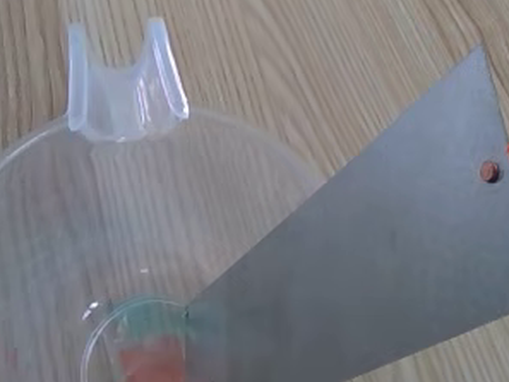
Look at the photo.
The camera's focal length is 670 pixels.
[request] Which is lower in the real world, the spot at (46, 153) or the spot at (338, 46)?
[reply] the spot at (338, 46)
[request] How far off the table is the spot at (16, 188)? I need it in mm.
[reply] around 78mm
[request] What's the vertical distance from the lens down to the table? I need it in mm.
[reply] around 233mm
